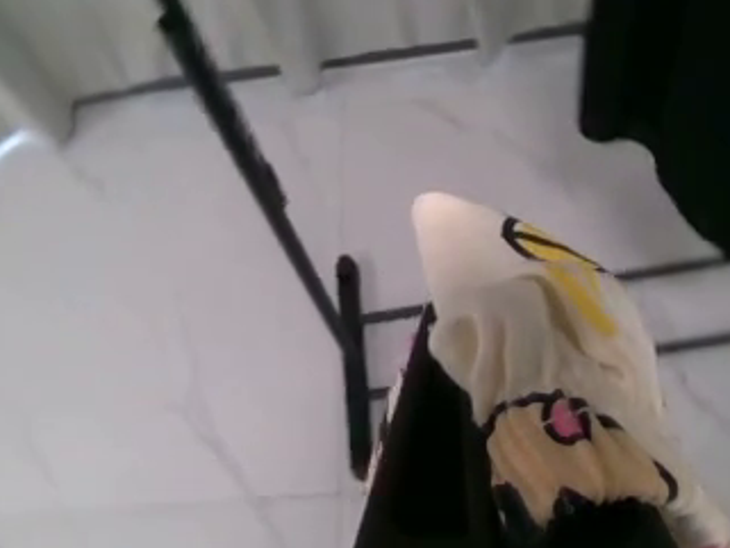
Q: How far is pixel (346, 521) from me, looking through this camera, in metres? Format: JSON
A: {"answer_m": 1.135}
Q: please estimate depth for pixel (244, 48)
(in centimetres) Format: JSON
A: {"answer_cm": 160.3}
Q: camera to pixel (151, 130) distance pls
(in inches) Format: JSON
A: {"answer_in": 64.3}
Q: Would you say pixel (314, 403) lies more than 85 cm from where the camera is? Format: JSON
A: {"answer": true}
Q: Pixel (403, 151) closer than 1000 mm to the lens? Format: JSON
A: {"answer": false}
